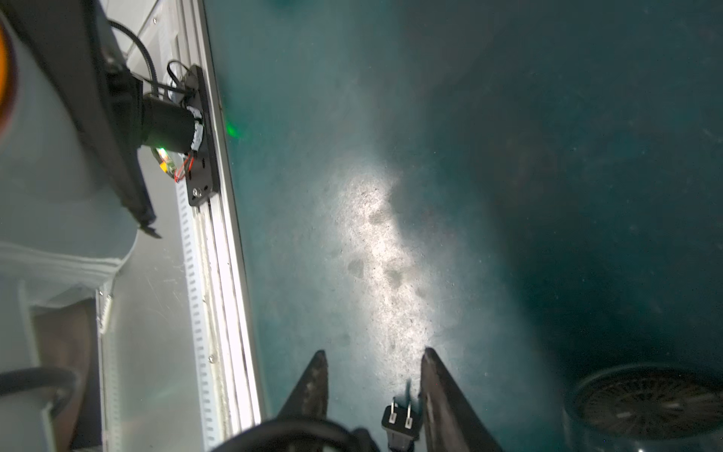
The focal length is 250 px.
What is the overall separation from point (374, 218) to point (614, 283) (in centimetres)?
16.7

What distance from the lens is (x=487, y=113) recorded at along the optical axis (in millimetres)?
190

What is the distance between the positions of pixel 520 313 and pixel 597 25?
0.179m

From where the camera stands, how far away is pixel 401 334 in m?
0.215

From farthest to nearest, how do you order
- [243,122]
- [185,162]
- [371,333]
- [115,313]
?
[115,313]
[185,162]
[243,122]
[371,333]

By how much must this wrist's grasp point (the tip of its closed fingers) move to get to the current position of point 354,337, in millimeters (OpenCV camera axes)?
(-15, 52, 143)

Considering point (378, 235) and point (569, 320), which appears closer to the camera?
point (569, 320)

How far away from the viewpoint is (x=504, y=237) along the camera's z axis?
0.591ft

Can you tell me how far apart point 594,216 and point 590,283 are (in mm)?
38

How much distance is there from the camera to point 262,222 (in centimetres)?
31.9

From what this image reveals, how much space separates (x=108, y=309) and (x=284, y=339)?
56.9cm

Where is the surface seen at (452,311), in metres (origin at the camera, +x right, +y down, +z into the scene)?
(0.063, 0.065, 0.195)

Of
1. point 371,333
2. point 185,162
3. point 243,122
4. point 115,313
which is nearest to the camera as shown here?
point 371,333

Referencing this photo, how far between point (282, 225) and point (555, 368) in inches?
10.77

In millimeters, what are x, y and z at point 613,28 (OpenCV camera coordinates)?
(149, -110, 156)

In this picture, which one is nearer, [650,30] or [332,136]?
[650,30]

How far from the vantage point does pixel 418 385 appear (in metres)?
0.205

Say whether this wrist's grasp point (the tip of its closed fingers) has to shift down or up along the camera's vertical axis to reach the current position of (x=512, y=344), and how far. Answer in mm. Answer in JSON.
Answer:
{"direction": "down", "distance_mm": 29}

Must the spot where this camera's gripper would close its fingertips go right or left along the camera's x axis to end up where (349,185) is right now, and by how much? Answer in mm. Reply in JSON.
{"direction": "left", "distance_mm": 21}

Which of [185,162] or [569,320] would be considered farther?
[185,162]

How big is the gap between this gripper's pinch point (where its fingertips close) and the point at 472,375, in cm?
12.9

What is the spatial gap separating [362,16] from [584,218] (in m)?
0.256

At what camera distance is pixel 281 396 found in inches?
11.16

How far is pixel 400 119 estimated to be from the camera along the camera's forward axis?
0.743ft

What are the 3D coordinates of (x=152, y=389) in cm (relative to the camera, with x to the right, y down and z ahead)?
(-38.1, 27.6, 44.4)

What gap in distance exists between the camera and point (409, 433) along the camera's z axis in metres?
0.190

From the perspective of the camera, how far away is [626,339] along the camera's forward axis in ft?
0.477
